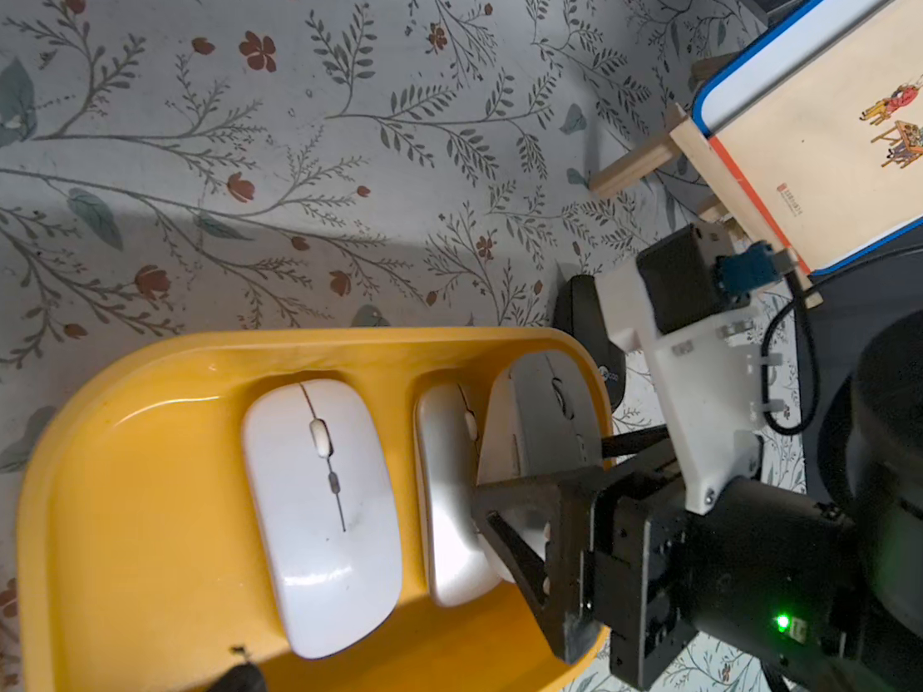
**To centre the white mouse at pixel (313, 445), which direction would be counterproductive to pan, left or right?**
right

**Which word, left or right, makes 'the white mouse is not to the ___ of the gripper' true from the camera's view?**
right

